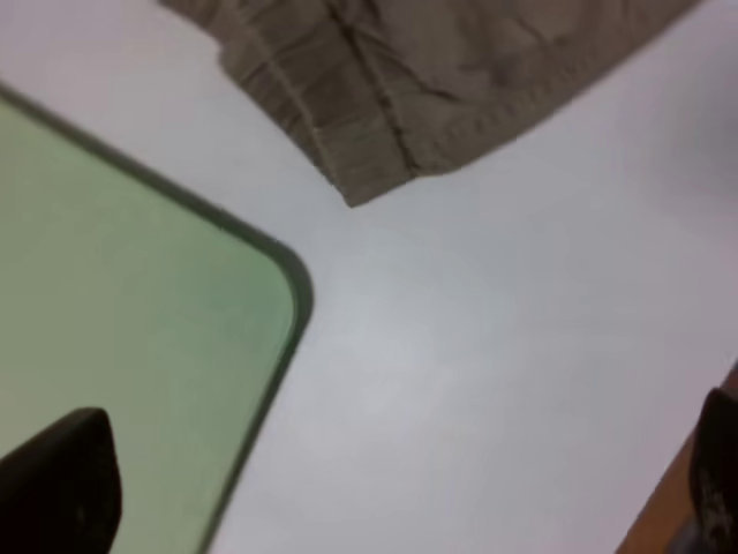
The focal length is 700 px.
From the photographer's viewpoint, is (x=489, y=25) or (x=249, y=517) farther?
(x=249, y=517)

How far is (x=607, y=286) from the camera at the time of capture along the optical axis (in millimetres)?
356

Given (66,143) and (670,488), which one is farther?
(66,143)

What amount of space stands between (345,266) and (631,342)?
6.22 inches

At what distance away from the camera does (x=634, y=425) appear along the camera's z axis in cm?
35.9

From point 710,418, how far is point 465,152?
0.872ft

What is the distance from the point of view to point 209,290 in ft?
1.391

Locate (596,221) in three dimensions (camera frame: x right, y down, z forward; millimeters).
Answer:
(112, -31, 355)

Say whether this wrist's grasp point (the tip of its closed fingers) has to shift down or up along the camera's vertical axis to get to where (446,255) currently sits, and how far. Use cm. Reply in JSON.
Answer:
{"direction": "up", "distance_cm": 4.4}

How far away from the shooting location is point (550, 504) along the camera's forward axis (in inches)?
14.84

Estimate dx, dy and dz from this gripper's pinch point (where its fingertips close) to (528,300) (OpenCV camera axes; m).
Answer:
(0.078, -0.020, 0.245)

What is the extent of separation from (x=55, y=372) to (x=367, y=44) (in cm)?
29.5

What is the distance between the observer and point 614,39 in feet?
1.116

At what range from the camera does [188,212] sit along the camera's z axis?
42.3cm

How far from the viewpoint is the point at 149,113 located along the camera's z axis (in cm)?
43.2

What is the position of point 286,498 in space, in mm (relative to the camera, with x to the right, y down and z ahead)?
(-54, 132, 428)

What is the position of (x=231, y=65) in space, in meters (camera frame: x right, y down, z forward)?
(-0.077, -0.115, 0.376)

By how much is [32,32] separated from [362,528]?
37.4 cm

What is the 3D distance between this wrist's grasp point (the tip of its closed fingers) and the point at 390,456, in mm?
288

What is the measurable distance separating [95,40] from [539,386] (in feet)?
1.113

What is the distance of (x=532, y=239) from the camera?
36.6cm

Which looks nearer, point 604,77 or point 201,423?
point 604,77

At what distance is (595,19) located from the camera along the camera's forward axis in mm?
339

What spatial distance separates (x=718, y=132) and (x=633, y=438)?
0.511ft

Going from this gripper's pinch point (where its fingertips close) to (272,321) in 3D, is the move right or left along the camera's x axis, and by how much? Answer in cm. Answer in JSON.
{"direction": "left", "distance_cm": 6.4}
